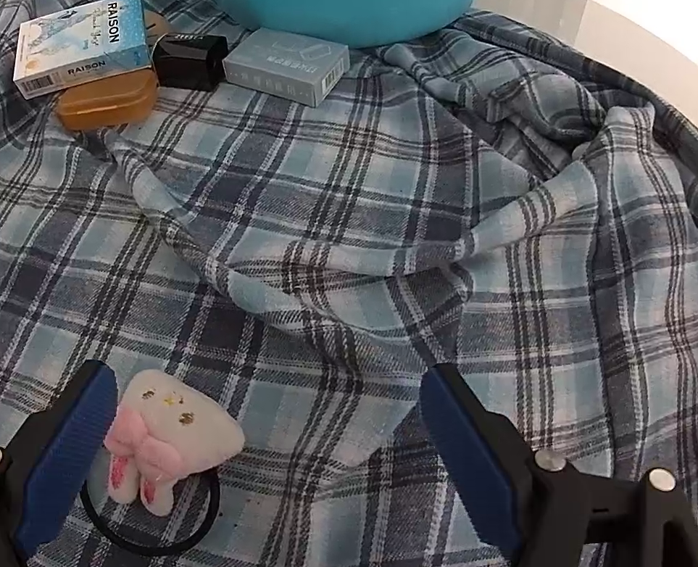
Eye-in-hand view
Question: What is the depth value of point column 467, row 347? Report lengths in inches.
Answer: 6.9 in

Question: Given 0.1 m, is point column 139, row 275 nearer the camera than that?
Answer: No

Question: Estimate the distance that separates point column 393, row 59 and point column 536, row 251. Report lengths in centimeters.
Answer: 15.3 cm

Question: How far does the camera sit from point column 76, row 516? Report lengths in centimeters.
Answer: 12.3 cm

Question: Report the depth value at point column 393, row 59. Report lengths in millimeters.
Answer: 259 mm

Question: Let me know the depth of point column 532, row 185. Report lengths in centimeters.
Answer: 18.9 cm

